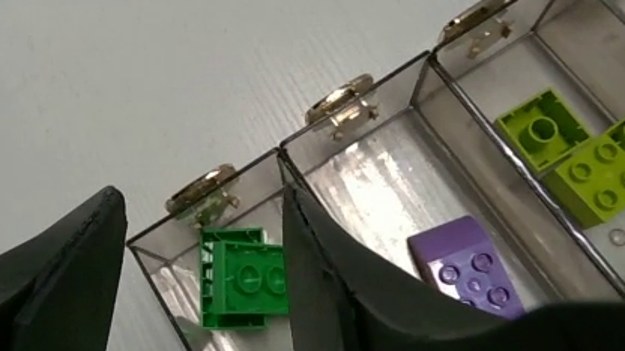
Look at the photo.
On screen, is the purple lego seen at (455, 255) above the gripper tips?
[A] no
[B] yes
[A]
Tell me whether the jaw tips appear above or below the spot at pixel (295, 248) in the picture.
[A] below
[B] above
[B]
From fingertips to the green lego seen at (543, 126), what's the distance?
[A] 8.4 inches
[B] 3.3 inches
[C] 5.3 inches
[A]
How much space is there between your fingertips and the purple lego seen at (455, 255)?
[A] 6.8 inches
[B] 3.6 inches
[A]
